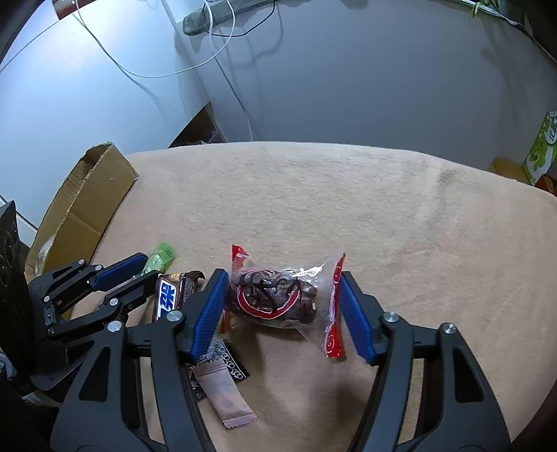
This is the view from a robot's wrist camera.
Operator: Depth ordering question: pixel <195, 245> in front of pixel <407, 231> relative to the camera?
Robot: No
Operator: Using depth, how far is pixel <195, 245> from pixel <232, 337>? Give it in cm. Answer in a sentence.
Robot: Taking depth into account, pixel <195, 245> and pixel <232, 337> are 7.8 cm apart.
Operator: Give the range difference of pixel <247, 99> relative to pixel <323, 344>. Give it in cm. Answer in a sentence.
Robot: Along the viewing axis, pixel <247, 99> lies beyond pixel <323, 344> by 49.2 cm.
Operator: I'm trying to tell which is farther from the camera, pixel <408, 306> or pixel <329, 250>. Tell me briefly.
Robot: For pixel <408, 306> versus pixel <329, 250>, the deeper object is pixel <329, 250>.
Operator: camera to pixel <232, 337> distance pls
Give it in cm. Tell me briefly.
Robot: In camera coordinates, pixel <232, 337> has a depth of 11.8 cm.
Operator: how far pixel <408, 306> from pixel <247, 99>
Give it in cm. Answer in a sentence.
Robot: In the real scene, pixel <408, 306> and pixel <247, 99> are separated by 67.3 cm, point to point.
